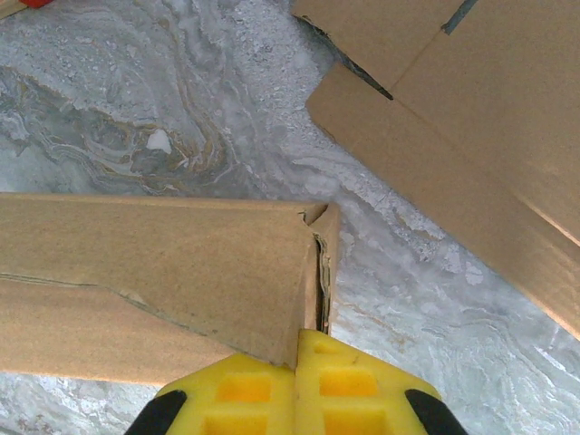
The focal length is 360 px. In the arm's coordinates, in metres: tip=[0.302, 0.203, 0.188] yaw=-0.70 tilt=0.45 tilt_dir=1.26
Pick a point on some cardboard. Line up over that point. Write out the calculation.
Cardboard: at (474, 140)
Where the gripper would land: (335, 260)
Error right in the image ≈ 0.094 m
Error up in the image ≈ 0.081 m
Image right, in the arm's axes = (cos(yaw), sin(yaw)) = (cos(-0.70), sin(-0.70)) = (0.765, -0.644)
Image up, in the arm's axes = (-sin(yaw), cos(yaw)) = (0.644, 0.765)
Move = error right × image right + error up × image up = 0.094 × (0.765, -0.644) + 0.081 × (0.644, 0.765) = (0.124, 0.001) m
New position = tip + move = (0.302, 0.203) + (0.124, 0.001) = (0.426, 0.204) m
Length of the move = √(0.124² + 0.001²) = 0.124 m
Lined up before the move (within 0.02 m)? 0.124 ≥ 0.02, so no
